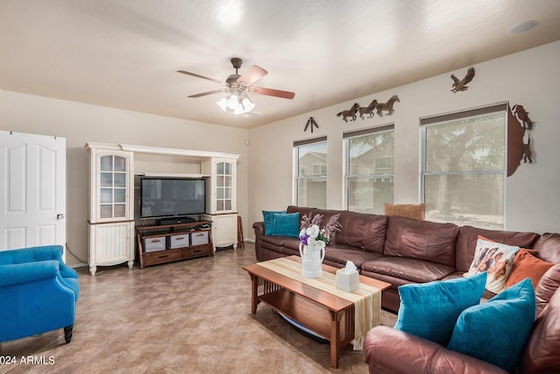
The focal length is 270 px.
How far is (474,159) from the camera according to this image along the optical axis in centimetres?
313

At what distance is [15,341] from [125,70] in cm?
278

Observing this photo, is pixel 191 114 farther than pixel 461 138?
Yes

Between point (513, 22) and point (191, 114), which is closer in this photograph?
point (513, 22)

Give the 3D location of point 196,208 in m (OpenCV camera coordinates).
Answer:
(-1.58, 0.41, 5.15)

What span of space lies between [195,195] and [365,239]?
125 inches

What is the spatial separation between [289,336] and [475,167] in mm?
2748

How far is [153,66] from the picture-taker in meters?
2.97

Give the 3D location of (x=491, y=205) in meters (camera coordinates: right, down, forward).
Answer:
(2.34, 0.20, 3.00)

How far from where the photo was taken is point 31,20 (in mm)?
2140

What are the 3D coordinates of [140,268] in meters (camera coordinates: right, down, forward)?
(-2.18, 1.27, 4.26)

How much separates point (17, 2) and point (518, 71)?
431 cm

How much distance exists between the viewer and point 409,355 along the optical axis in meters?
1.20

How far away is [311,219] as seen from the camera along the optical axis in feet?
14.1

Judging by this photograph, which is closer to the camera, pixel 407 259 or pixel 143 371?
pixel 143 371

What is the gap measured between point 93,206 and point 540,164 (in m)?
5.48

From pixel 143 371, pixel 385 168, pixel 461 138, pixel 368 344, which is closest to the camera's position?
pixel 368 344

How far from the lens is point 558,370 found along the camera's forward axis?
994 millimetres

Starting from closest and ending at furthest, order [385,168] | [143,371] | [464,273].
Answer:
[143,371] < [464,273] < [385,168]

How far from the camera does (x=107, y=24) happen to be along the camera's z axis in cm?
221

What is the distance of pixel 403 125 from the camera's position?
363cm

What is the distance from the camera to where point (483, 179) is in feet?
10.0

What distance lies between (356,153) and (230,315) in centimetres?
298
